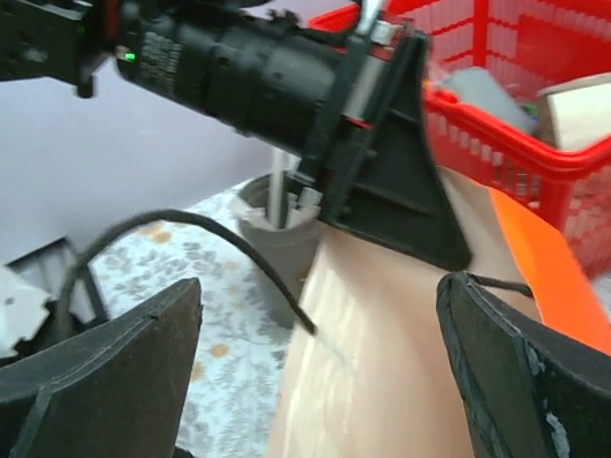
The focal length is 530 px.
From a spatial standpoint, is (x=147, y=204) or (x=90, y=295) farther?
(x=147, y=204)

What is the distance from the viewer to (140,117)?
789 millimetres

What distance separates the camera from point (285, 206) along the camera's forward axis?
0.536 metres

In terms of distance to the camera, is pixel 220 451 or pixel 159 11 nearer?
pixel 159 11

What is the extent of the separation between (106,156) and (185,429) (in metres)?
0.431

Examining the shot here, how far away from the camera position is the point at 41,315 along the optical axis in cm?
49.9

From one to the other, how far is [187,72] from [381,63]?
0.090m

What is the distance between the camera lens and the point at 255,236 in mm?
536

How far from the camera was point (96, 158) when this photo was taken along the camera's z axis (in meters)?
0.789

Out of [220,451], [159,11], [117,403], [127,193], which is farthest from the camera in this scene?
[127,193]

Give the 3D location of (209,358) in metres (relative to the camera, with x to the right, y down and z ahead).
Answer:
(-0.110, 0.150, 0.616)

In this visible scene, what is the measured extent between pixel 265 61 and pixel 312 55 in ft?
0.073

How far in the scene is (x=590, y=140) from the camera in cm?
50.4

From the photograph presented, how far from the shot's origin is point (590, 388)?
0.229 ft

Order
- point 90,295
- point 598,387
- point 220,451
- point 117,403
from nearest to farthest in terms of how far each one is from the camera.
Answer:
point 598,387, point 117,403, point 220,451, point 90,295

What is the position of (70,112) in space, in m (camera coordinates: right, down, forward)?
(-0.323, -0.160, 0.737)

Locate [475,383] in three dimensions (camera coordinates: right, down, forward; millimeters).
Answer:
(40, 36, 122)

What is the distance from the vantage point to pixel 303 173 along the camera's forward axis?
0.240 m

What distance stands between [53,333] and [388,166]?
39.5 cm

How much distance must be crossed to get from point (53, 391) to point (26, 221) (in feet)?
2.648

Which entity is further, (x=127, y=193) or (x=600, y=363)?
(x=127, y=193)

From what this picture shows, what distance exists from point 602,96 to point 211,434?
52.1 centimetres

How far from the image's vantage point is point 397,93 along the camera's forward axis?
24.5 centimetres
